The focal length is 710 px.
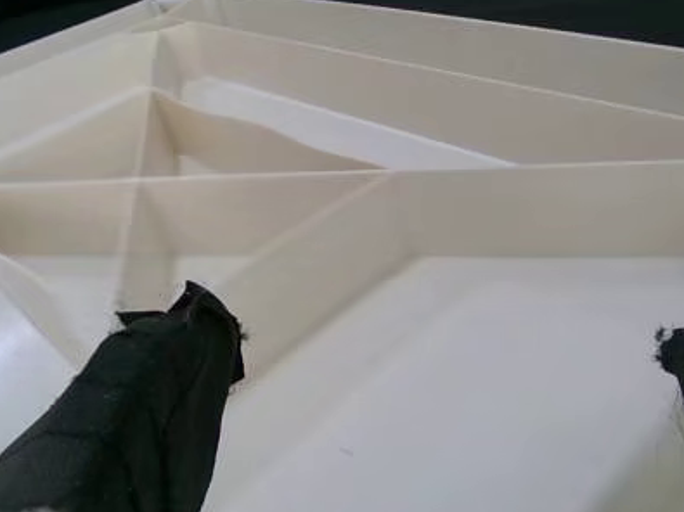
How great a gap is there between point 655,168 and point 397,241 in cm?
8.4

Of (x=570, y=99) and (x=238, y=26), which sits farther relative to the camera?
(x=238, y=26)

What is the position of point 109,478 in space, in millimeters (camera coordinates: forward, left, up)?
(67, 21, -20)

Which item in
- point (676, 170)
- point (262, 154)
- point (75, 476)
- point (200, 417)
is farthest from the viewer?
point (262, 154)

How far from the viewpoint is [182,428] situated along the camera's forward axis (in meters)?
0.083

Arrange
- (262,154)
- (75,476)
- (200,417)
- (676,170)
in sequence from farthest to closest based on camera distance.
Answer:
(262,154) > (676,170) > (200,417) > (75,476)

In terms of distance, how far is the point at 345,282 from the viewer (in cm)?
22.3

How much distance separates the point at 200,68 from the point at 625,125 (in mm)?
278

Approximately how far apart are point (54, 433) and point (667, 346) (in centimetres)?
8.1

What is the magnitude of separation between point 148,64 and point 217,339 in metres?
0.371

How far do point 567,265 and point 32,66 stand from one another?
14.07 inches

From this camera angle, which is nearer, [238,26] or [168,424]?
[168,424]

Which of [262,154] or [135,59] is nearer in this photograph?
[262,154]

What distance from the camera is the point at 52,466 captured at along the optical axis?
0.211 ft

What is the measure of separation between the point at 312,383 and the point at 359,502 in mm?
47

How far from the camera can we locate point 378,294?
225 millimetres

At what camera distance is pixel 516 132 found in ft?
0.868

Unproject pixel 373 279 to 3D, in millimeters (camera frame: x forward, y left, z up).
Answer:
(229, -11, -8)

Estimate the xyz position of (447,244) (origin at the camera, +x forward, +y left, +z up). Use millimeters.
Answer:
(231, -35, 4)

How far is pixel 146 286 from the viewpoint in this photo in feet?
0.815

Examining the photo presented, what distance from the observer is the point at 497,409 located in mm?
173

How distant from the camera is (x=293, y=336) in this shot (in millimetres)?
214

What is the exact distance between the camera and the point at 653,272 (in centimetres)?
20.0
